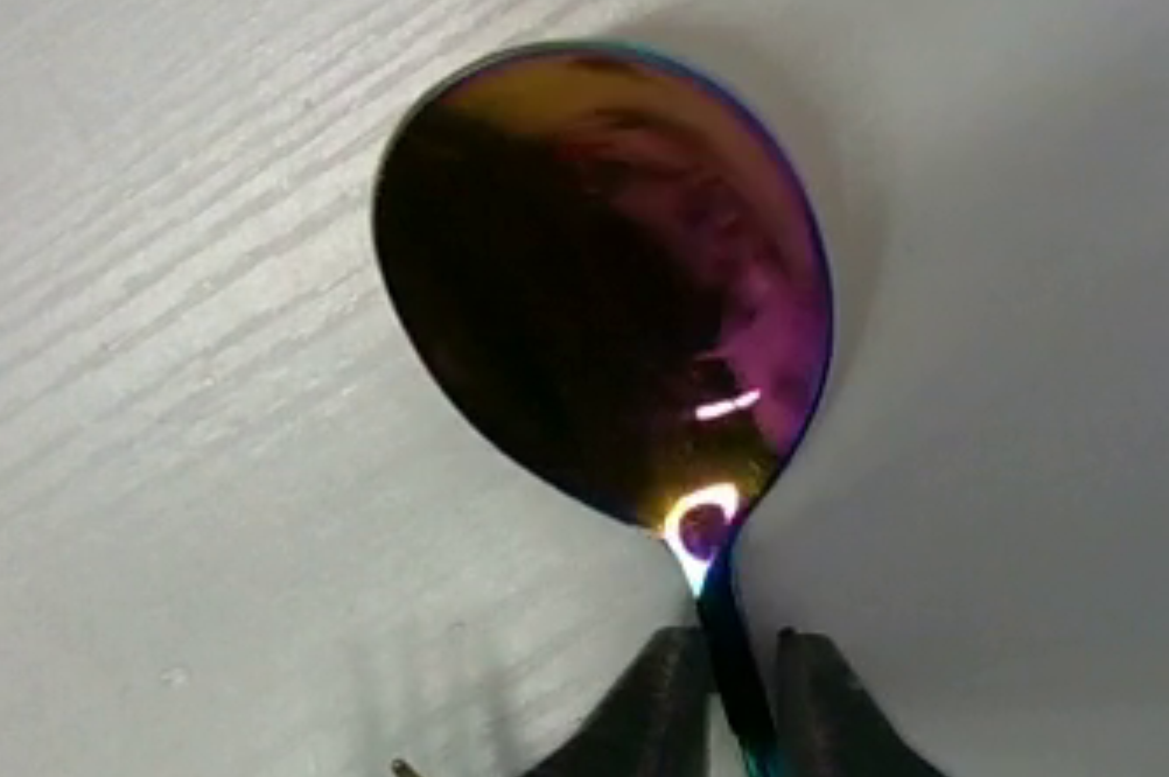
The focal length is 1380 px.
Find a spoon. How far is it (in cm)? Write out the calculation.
Position in the image: (607, 285)
Edges: (551, 486), (827, 270)
Apparent size = sqrt((827 - 551)**2 + (486 - 270)**2) = 350 px
Actual size ~ 3.4 cm
Depth = focal length * actual size / apparent size = 1380 * 3.4 / 350 = 13.4 cm
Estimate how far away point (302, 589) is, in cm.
15.0
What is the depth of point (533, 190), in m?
0.124
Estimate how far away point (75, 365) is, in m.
0.143
